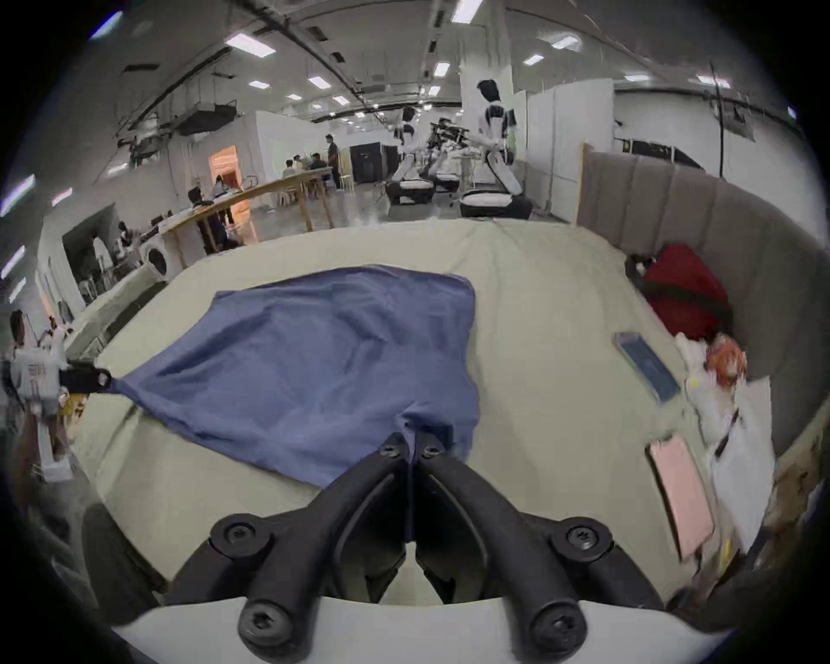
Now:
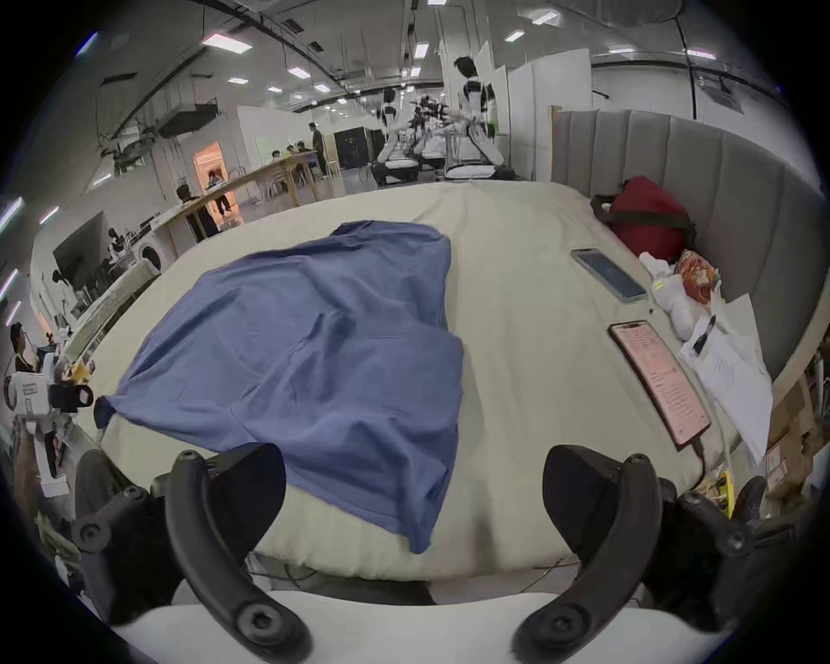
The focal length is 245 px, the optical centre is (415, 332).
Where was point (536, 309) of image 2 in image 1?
[582, 429]
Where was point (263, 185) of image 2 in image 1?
[275, 194]
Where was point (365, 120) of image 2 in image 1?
[382, 136]
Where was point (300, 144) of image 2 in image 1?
[315, 156]
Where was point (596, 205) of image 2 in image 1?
[630, 265]
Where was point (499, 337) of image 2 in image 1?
[546, 470]
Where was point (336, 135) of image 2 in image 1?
[352, 149]
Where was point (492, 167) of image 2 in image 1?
[509, 197]
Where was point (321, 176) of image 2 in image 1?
[334, 189]
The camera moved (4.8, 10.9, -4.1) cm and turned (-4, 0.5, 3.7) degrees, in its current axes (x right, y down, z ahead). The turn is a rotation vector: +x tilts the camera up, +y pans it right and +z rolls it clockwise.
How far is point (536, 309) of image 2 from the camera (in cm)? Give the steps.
Same point in image 1: (582, 429)
Lens distortion: too large to triangulate
Depth ≈ 27.0 cm
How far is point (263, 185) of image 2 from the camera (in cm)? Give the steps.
Same point in image 1: (275, 194)
Lens distortion: too large to triangulate
Depth ≈ 503.8 cm
